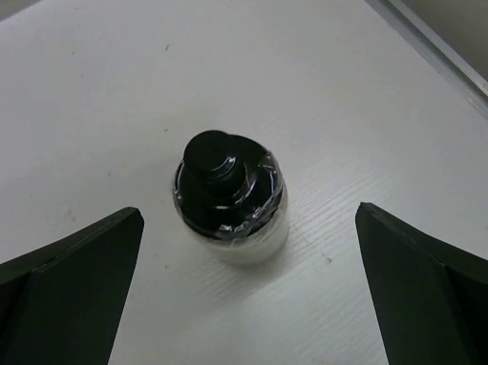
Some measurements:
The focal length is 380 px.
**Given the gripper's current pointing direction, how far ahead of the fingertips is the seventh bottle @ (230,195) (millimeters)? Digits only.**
23

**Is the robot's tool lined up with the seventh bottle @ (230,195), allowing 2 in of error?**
yes

